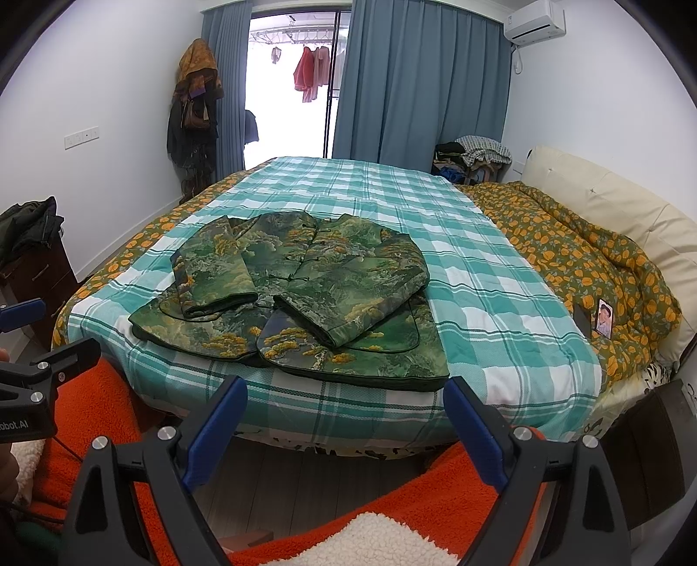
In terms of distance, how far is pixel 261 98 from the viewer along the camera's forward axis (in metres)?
2.711

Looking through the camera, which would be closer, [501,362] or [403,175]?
[501,362]

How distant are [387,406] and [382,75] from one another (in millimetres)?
2744

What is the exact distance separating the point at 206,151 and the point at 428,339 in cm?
276.0

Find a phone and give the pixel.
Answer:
[603,318]

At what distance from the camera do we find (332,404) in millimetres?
356

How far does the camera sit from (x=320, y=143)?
2.600 m

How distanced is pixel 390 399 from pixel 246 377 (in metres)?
0.211

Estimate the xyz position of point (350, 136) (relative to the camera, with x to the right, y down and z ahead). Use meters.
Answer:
(0.061, -1.590, 2.221)

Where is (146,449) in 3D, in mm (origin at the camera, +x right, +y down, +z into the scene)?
(-68, 52, 62)

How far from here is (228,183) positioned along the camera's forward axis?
117.0 cm

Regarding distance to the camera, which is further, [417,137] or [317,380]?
[417,137]

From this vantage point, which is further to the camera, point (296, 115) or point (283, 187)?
point (296, 115)

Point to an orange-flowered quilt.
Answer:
(588, 261)

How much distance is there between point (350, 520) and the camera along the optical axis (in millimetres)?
203

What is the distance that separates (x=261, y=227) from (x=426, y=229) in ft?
1.894

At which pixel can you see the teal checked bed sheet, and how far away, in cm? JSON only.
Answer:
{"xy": [501, 314], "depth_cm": 55.0}

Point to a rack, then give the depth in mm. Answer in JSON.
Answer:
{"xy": [194, 109], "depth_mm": 1678}

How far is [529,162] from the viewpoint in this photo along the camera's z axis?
4.730ft

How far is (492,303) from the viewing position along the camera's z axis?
58.3 centimetres

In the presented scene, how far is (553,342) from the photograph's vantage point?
0.467 m
